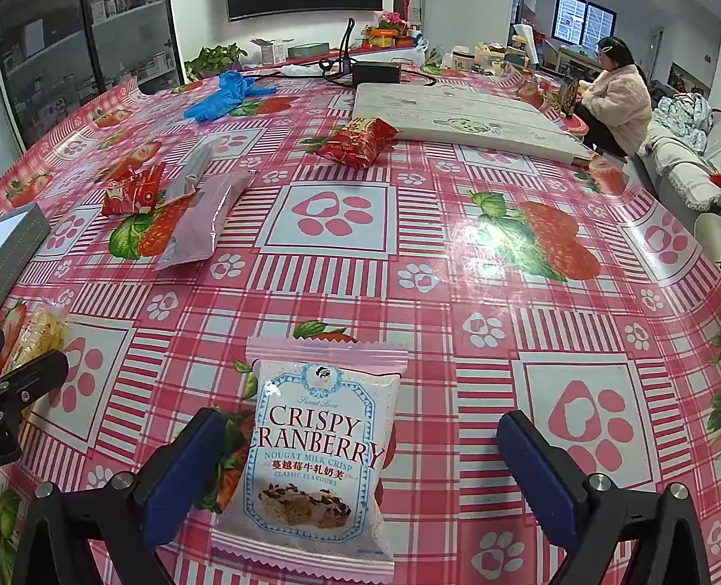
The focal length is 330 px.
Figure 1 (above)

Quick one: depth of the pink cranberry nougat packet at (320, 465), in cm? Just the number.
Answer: 8.0
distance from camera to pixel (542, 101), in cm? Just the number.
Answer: 35.9
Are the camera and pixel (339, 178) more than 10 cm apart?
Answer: Yes
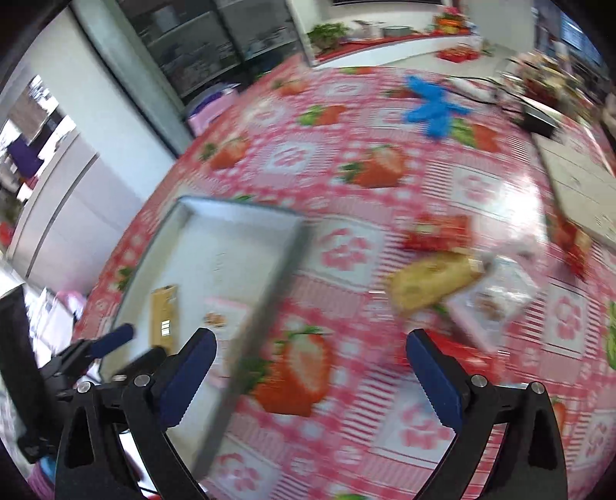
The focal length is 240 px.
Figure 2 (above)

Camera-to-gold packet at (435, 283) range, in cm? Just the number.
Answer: 16.3
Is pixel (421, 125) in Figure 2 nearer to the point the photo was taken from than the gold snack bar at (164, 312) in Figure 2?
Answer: No
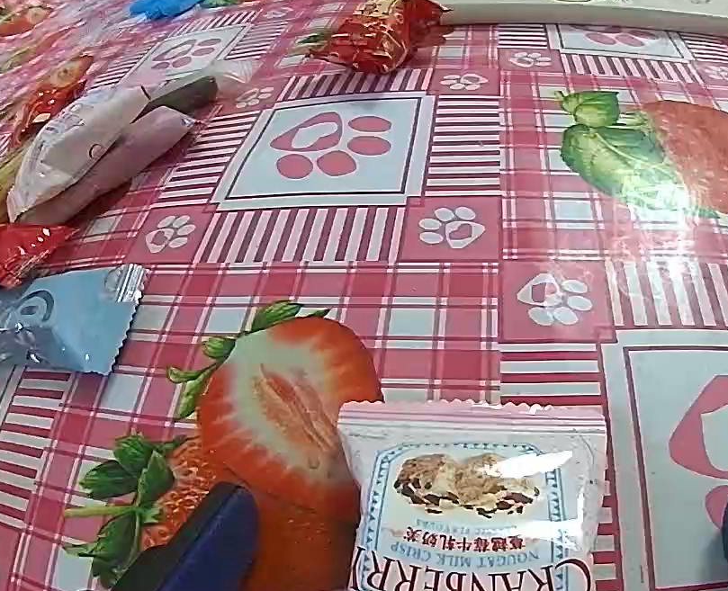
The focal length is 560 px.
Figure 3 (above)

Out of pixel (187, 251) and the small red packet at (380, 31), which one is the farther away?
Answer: small red packet at (380, 31)
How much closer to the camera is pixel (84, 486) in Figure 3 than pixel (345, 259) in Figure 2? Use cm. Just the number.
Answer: 8.6
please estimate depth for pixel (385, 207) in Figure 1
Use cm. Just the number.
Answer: 18.5
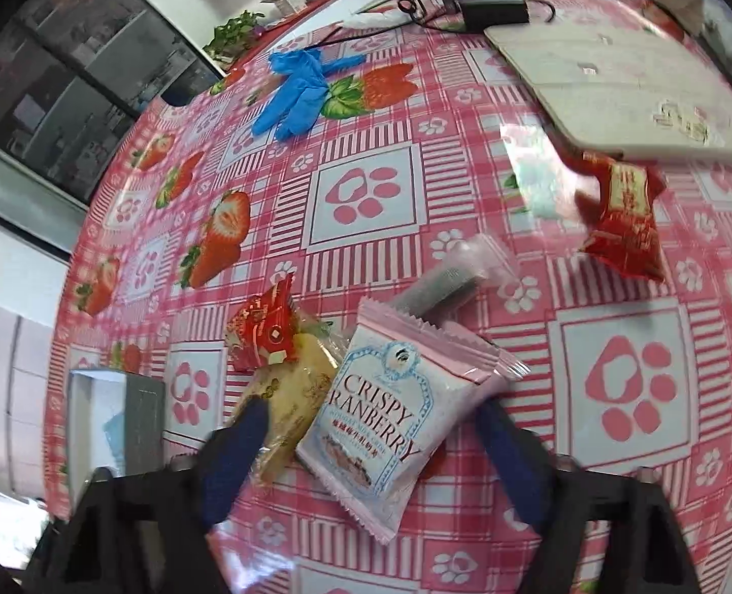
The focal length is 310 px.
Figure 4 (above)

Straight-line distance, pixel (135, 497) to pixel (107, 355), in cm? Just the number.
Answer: 30.4
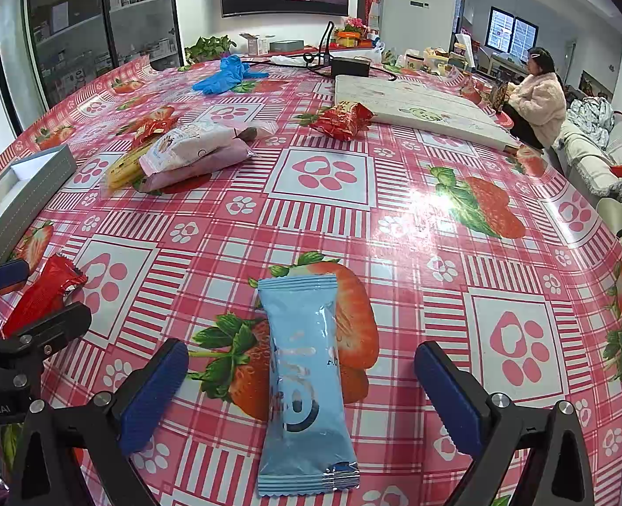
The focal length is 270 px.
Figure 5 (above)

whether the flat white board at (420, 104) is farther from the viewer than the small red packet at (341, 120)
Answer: Yes
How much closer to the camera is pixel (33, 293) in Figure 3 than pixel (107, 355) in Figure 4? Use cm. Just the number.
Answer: 9.9
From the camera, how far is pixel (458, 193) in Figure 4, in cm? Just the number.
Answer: 15.0
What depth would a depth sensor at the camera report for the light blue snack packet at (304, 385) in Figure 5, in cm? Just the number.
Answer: 8.6
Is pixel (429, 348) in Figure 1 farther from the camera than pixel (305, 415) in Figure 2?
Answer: No
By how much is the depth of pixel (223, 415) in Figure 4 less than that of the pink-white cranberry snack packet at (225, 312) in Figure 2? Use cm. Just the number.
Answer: 4.1
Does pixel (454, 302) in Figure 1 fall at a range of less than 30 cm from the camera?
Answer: Yes
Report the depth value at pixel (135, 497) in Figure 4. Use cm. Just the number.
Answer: 5.0
